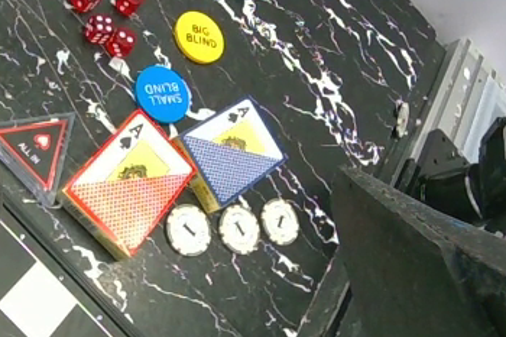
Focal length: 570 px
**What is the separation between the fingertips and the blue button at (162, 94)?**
Measured from the fingertips, the blue button at (162, 94) is 31.6 cm away.

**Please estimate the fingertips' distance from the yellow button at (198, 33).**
The Euclidean distance from the gripper fingertips to the yellow button at (198, 33) is 37.3 cm.

